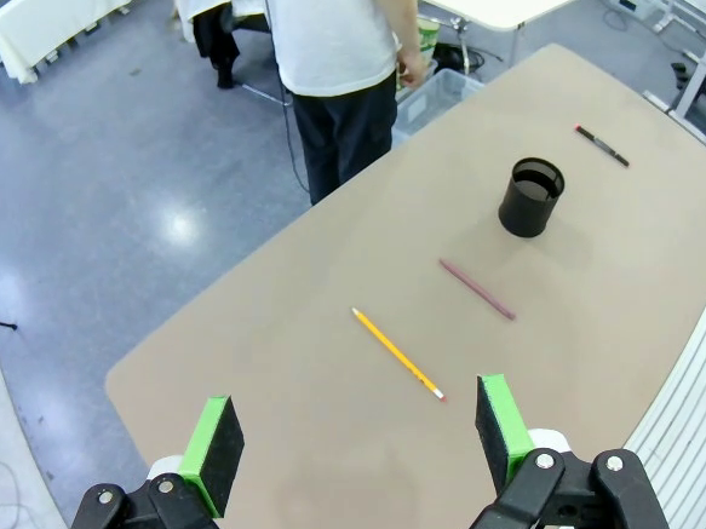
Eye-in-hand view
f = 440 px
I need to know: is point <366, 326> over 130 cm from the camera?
no
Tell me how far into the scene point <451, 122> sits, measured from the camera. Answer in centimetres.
79.3 cm
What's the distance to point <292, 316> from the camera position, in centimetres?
63.2 cm
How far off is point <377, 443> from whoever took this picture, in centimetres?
53.7 cm
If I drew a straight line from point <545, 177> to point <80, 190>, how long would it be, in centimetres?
234.4 cm
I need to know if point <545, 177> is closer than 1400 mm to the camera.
yes
